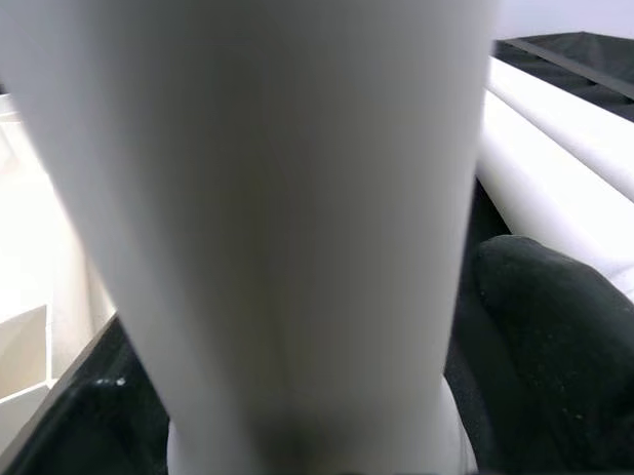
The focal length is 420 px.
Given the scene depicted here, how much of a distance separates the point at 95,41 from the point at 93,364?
0.163 ft

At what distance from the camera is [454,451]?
7.5 cm

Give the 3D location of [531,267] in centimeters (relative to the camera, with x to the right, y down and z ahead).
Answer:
(4.0, 0.6, 7.7)

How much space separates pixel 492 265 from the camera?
8.5cm

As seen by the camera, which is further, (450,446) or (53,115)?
(450,446)

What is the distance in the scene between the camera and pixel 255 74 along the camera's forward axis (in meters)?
0.040

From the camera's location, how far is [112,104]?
41 mm

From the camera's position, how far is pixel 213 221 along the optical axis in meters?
0.048

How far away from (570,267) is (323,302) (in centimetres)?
4.8

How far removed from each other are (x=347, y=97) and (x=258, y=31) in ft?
0.035

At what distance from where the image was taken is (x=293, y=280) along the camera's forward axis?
5.3 cm

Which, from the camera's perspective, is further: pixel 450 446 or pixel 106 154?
pixel 450 446

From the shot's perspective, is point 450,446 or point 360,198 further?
point 450,446

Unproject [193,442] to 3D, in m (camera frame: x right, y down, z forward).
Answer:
(-0.020, 0.034, 0.068)

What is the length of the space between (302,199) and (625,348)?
0.051m

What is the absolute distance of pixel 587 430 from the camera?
6.2 centimetres

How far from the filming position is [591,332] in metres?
0.063

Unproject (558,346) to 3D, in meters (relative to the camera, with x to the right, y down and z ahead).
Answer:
(0.039, 0.018, 0.067)

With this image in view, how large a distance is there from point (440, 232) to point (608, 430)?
0.125 feet

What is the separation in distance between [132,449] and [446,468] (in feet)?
0.172

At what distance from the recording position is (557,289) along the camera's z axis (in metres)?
0.070
